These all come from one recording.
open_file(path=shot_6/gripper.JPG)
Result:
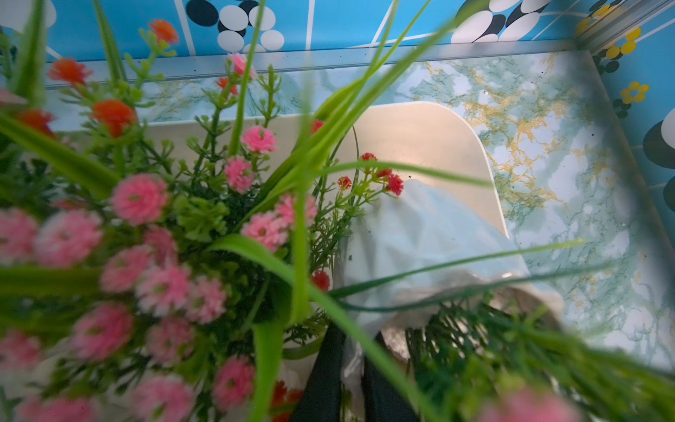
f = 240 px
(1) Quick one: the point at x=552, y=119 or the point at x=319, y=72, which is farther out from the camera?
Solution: That's the point at x=552, y=119.
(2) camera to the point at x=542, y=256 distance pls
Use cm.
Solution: 29 cm.
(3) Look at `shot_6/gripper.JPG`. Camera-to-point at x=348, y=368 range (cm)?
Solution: The point at x=348, y=368 sits about 7 cm away.
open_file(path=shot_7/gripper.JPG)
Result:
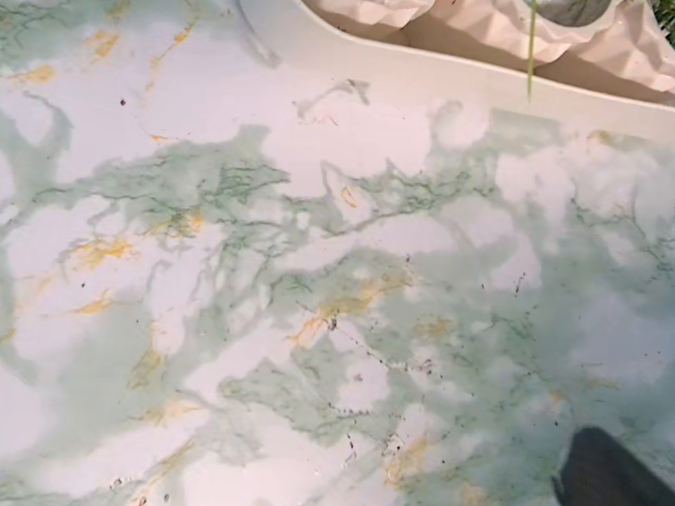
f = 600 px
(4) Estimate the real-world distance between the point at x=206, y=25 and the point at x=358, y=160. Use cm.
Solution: roughly 11 cm
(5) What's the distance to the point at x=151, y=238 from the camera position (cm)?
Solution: I'd say 28 cm.
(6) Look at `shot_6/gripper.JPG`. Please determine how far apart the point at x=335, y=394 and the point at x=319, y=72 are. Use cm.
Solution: I'd say 27 cm.
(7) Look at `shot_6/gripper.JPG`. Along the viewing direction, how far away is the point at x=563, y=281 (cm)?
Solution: Around 29 cm.
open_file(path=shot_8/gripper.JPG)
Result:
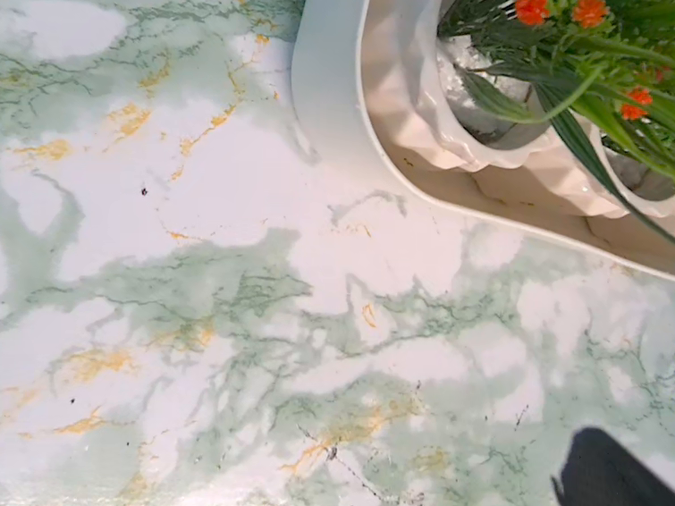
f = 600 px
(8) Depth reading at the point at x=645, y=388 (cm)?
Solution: Depth: 43 cm.
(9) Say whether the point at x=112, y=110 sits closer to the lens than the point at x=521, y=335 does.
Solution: yep
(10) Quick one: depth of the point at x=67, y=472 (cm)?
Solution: That's 25 cm.
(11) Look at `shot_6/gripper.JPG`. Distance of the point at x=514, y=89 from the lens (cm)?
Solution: The camera is 33 cm from the point at x=514, y=89.
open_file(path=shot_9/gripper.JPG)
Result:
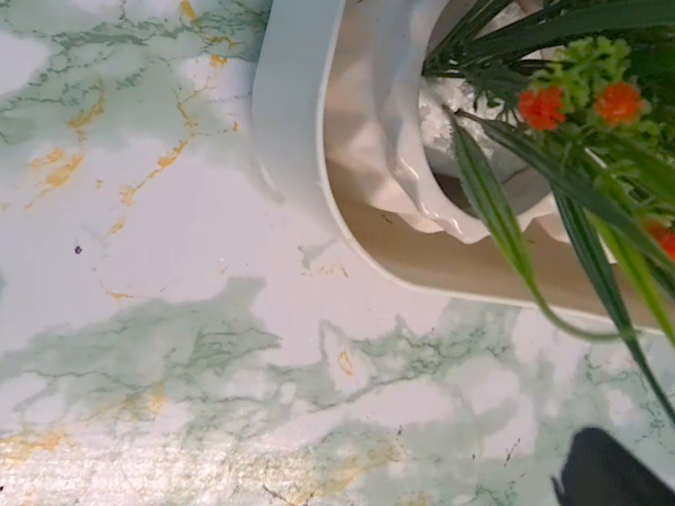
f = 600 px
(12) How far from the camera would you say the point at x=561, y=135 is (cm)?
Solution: I'd estimate 14 cm.
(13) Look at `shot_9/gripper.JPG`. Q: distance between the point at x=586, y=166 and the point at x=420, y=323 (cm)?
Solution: I'd say 17 cm.
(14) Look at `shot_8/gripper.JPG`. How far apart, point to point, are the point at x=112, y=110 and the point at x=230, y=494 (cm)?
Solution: approx 17 cm
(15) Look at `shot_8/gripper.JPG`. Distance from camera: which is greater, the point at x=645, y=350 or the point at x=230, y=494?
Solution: The point at x=645, y=350, it's more distant.
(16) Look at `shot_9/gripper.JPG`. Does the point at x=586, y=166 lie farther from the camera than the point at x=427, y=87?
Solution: nope
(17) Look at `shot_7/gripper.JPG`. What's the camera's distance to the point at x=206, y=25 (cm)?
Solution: The camera is 29 cm from the point at x=206, y=25.
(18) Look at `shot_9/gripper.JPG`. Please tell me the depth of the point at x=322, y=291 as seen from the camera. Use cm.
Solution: It's 27 cm away.
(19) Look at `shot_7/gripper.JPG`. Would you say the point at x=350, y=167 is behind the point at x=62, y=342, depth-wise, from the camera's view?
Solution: yep
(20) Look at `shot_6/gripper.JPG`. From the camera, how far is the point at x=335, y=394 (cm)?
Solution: About 6 cm.
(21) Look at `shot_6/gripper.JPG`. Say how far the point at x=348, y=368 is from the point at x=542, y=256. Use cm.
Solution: Roughly 32 cm in a straight line.
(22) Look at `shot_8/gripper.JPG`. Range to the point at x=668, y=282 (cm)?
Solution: It's about 43 cm away.
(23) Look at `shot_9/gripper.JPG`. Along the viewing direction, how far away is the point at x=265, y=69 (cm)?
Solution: The depth is 20 cm.
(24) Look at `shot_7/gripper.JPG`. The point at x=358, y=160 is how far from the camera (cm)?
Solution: I'd estimate 33 cm.
